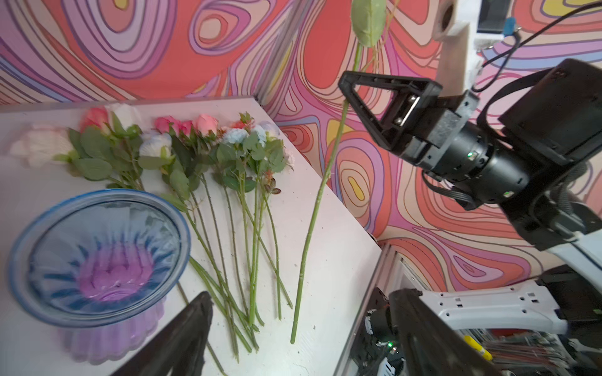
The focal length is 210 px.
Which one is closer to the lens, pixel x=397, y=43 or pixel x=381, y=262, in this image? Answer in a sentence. It looks like pixel x=397, y=43 is nearer.
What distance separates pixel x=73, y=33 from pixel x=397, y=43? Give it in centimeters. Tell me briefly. Around 70.0 centimetres.
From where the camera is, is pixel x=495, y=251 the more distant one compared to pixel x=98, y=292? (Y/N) Y
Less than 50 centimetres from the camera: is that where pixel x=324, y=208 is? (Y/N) N
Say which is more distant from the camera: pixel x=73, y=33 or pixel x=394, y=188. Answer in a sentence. Pixel x=394, y=188 is the more distant one.
